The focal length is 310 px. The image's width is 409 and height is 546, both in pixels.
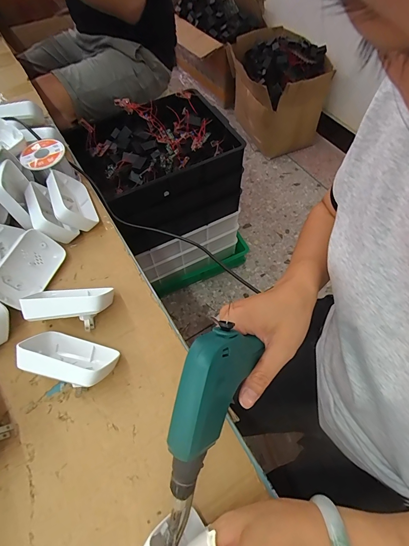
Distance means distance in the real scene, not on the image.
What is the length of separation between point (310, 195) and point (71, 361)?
1.382 meters

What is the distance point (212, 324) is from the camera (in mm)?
1169

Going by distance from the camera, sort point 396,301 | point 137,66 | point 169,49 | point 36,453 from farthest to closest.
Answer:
point 169,49 > point 137,66 > point 36,453 > point 396,301

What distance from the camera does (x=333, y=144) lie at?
1606 mm

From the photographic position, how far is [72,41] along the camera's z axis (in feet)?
3.551

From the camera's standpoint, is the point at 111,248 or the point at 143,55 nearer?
the point at 111,248

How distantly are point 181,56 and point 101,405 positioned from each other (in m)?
2.151

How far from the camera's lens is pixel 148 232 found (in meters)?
0.931

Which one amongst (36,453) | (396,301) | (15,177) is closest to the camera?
(396,301)

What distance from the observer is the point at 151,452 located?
305 millimetres

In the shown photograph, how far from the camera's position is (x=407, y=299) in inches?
9.30

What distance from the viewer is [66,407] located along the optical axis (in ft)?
1.089

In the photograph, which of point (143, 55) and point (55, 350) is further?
point (143, 55)

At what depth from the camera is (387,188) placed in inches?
9.68

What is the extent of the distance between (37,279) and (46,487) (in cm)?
23.9

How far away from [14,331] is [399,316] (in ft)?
1.351

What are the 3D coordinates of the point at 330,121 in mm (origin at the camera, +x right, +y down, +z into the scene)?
(663, -793, 1606)

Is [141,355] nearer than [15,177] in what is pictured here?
Yes

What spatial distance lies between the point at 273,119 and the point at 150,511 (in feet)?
4.971

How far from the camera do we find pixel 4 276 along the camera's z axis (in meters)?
0.379

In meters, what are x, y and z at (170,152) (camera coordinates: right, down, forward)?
(-0.098, -0.347, 0.882)

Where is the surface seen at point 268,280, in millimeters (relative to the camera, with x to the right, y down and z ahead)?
(257, 29, 1240)

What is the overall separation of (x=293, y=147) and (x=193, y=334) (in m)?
1.094
